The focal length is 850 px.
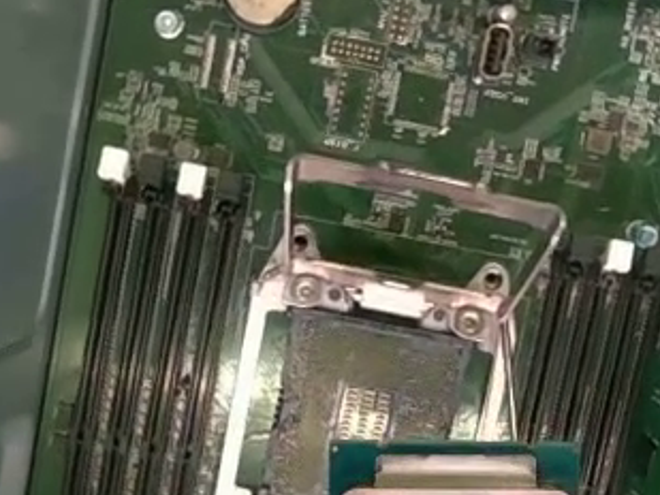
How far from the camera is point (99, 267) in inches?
9.57

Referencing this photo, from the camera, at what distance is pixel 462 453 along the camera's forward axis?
15.3 centimetres

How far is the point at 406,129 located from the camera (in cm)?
23.8

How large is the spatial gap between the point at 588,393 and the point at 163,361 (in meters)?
0.122

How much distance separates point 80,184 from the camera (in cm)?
24.4

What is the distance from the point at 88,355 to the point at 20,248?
4.1 cm

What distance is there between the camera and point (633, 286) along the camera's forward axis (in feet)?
0.757

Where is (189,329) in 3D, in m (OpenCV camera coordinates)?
(-0.039, 0.023, 0.245)

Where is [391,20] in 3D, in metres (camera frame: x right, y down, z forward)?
(0.017, -0.064, 0.235)

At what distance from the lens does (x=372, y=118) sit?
0.238 metres

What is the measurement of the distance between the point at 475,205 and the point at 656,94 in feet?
0.201

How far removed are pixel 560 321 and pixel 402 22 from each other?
0.095 metres

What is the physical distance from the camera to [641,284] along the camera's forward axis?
0.226 meters

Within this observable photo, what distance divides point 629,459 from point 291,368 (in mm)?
101

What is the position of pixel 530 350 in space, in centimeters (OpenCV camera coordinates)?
(5.8, 3.0, 24.1)

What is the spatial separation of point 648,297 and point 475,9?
0.095 meters

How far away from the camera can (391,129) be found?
238 mm

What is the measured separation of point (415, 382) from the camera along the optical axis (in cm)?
24.2
